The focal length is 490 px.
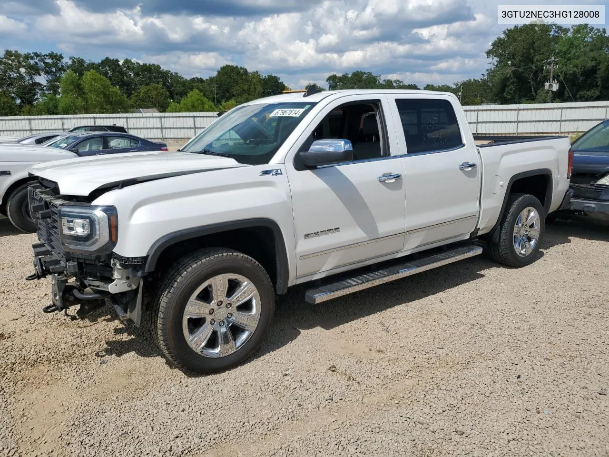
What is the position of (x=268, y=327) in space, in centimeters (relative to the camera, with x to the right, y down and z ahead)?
(-28, 76, 378)

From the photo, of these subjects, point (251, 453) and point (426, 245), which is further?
point (426, 245)

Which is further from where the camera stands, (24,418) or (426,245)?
(426,245)

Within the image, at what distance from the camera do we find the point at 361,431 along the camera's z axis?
2.98 metres

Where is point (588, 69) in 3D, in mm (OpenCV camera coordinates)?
(36153, -20273, 63031)

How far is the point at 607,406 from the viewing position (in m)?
3.17

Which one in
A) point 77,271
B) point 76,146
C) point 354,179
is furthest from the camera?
point 76,146

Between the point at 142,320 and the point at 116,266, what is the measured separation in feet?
4.81

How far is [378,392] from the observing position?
3.39 m

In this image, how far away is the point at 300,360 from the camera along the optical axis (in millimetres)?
3816

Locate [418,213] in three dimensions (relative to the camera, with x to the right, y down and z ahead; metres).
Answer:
(1.07, -0.14, 4.64)

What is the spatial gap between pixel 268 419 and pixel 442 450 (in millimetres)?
1053

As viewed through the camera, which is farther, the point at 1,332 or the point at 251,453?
the point at 1,332

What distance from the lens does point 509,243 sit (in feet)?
18.7

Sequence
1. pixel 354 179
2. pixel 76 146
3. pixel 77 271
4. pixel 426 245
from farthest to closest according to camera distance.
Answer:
pixel 76 146
pixel 426 245
pixel 354 179
pixel 77 271

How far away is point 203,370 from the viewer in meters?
3.51

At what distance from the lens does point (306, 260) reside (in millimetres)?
3930

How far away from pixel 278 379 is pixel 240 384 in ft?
0.88

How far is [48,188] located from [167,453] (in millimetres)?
2268

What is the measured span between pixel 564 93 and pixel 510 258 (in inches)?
2832

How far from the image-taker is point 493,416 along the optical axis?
122 inches

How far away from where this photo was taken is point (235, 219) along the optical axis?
11.4 feet

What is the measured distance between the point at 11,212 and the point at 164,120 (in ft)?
96.6
